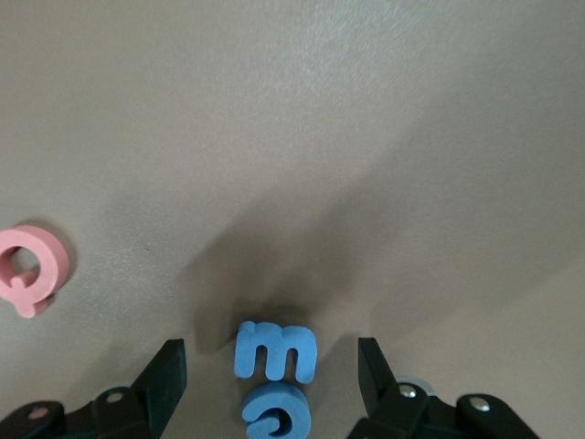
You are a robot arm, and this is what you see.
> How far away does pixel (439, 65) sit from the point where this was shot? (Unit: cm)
Approximately 14.3 cm
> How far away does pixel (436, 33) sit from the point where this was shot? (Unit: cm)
Approximately 14.1 cm
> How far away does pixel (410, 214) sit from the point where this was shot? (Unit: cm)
Approximately 15.4 cm
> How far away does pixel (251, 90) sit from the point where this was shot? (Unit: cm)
Approximately 14.3 cm
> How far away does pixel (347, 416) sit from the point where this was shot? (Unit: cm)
Approximately 17.2 cm
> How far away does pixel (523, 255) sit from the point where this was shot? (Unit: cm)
Approximately 15.9 cm
